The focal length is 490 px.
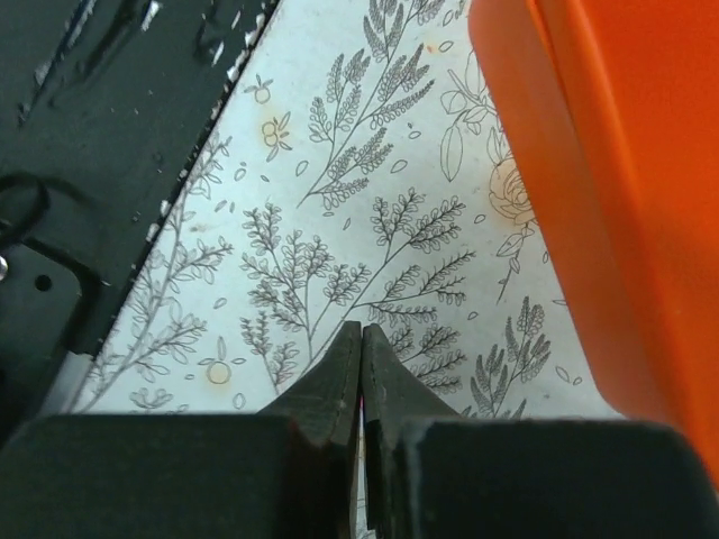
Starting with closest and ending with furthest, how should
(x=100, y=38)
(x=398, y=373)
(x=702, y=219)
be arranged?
(x=398, y=373) < (x=702, y=219) < (x=100, y=38)

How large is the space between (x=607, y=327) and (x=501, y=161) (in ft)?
0.235

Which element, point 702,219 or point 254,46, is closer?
point 702,219

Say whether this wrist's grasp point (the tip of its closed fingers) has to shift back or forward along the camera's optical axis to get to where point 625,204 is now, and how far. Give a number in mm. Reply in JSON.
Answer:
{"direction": "back", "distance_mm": 29}

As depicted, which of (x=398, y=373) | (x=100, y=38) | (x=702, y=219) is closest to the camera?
(x=398, y=373)

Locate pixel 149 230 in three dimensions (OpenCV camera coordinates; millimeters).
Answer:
(-81, -15, 188)

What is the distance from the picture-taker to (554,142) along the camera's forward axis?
0.142 m

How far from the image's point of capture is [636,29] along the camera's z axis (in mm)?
114

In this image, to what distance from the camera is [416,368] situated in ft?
0.628

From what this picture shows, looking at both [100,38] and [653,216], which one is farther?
[100,38]

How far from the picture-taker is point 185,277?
0.190m

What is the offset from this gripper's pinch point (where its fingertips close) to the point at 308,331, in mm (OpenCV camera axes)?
(-21, 4, 42)

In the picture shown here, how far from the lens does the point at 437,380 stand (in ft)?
0.629

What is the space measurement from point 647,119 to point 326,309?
0.122 metres

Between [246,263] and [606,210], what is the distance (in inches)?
4.97

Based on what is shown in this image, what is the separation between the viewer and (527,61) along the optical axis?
0.139m

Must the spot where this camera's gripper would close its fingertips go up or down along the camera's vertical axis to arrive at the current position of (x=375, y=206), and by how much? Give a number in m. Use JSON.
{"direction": "up", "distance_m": 0.044}

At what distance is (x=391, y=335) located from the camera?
191 mm

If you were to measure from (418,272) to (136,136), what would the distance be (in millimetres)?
120

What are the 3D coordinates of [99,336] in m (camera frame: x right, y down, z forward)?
(-0.103, 0.026, 0.192)

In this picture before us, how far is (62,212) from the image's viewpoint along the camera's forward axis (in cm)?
18.7

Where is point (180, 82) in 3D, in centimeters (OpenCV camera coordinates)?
(-6.8, -7.1, 18.4)

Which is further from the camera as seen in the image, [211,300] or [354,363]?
[211,300]

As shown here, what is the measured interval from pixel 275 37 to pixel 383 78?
0.043 meters

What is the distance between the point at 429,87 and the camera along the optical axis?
0.183m

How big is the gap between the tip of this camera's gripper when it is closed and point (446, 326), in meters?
0.053

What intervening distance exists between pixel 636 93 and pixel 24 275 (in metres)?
0.209
